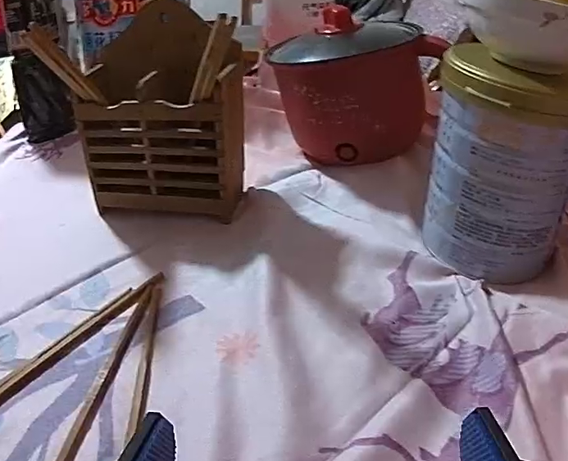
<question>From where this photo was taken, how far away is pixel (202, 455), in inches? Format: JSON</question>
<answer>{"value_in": 11}</answer>
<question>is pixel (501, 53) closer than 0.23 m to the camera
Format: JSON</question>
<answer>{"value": false}</answer>
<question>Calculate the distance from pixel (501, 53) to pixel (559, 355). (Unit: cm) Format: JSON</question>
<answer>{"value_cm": 23}</answer>
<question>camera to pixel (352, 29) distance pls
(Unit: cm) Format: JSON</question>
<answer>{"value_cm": 50}</answer>
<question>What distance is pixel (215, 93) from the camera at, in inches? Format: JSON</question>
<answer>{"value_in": 16}</answer>
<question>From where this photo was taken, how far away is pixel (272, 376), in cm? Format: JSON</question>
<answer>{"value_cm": 32}</answer>
